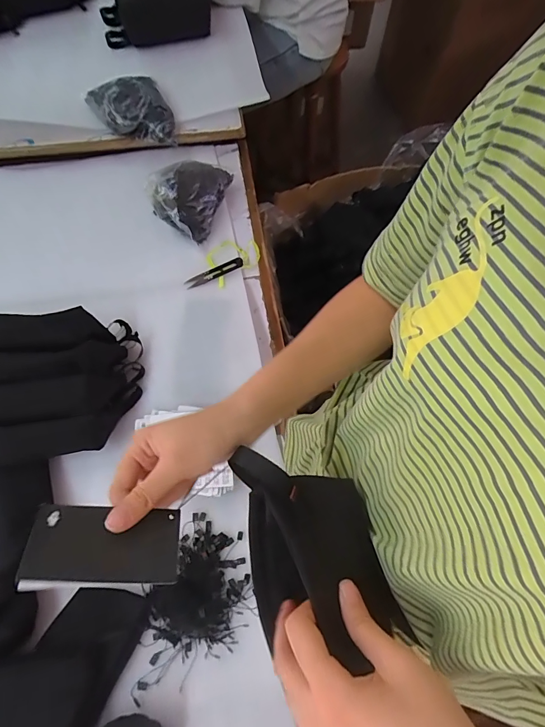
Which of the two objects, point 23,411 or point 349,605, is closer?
point 349,605

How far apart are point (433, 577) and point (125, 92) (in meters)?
0.825

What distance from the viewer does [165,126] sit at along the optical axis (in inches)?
28.93

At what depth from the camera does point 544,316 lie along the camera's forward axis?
0.177 meters

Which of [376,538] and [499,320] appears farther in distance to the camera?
[376,538]

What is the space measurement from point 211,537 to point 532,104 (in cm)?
50.2

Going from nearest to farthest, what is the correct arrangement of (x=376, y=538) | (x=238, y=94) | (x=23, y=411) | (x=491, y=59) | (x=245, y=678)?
(x=376, y=538) < (x=245, y=678) < (x=23, y=411) < (x=238, y=94) < (x=491, y=59)

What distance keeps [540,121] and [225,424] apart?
257 millimetres

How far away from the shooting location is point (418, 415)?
239 millimetres

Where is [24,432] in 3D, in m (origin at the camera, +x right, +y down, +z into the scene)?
(-0.309, 0.085, 0.485)

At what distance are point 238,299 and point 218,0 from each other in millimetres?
741

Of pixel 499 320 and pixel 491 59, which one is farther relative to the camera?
pixel 491 59

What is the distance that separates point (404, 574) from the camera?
26.0 cm

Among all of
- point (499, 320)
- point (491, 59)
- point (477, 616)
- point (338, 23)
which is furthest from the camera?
point (491, 59)

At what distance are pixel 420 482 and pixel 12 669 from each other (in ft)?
1.474

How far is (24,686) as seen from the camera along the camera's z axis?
389 mm

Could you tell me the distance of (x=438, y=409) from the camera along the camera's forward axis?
22.5 centimetres

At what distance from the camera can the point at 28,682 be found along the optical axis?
0.391 metres

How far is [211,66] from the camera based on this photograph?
3.241ft

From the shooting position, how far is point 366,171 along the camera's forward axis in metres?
1.035

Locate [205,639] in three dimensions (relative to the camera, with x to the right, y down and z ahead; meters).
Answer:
(-0.076, 0.315, 0.443)

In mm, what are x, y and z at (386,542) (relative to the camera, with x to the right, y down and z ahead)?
(84, 131, 284)

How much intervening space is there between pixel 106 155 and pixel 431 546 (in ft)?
2.841
